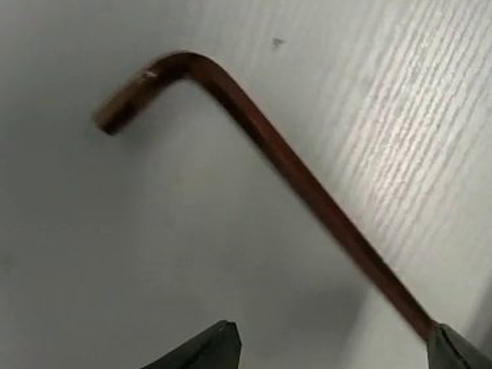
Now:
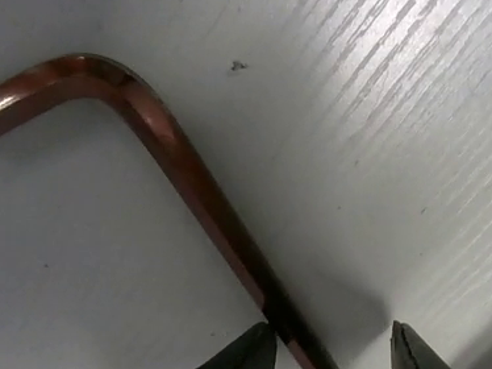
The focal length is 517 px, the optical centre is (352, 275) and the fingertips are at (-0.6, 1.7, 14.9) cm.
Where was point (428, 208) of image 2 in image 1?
[441, 126]
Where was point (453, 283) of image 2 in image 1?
[481, 188]
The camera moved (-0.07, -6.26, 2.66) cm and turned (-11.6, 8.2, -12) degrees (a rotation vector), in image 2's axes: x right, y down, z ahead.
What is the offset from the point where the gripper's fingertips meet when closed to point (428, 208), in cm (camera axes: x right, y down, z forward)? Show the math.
Match in image 1: (441, 126)
Lens distortion: small
Corrected for the turn = (441, 126) rotated by (11.6, -8.2, 12) degrees = (412, 25)
Parallax in y = 25 - 208 = -183 px
Pixels from centre = 25 - 275 = -250 px
Depth = (focal length * move down - pixels from centre * move ahead) / parallax = (517 * (-6.26) - (-250) * 2.66) / (-183) = (-3236.42 - (-665)) / (-183) = -2571.42 / (-183) = 14.1 cm
Right of the camera = (x - centre x) * depth / focal length = (428 - 352) * 14.1 / 517 = 2.1 cm
Down from the camera = (y - centre y) * depth / focal length = (208 - 275) * 14.1 / 517 = -1.8 cm
Offset = (right, down, depth) - fingertips = (2.1, -1.8, 14.1) - (-0.6, 1.7, 14.9) = (2.7, -3.5, -0.8) cm
Would closing now pinch that exact spot? no
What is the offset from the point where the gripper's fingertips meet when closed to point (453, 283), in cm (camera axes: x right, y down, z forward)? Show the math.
Match in image 1: (481, 188)
Lens distortion: small
Corrected for the turn = (481, 188) rotated by (11.6, -8.2, 12) degrees = (436, 102)
Parallax in y = 102 - 283 = -181 px
Pixels from centre = 102 - 275 = -173 px
Depth = (focal length * move down - pixels from centre * move ahead) / parallax = (517 * (-6.26) - (-173) * 2.66) / (-181) = (-3236.42 - (-460.18)) / (-181) = -2776.24 / (-181) = 15.3 cm
Right of the camera = (x - centre x) * depth / focal length = (453 - 352) * 15.3 / 517 = 3.0 cm
Down from the camera = (y - centre y) * depth / focal length = (283 - 275) * 15.3 / 517 = 0.2 cm
Offset = (right, down, depth) - fingertips = (3.0, 0.2, 15.3) - (-0.6, 1.7, 14.9) = (3.6, -1.5, 0.4) cm
Would closing now pinch that exact spot? maybe
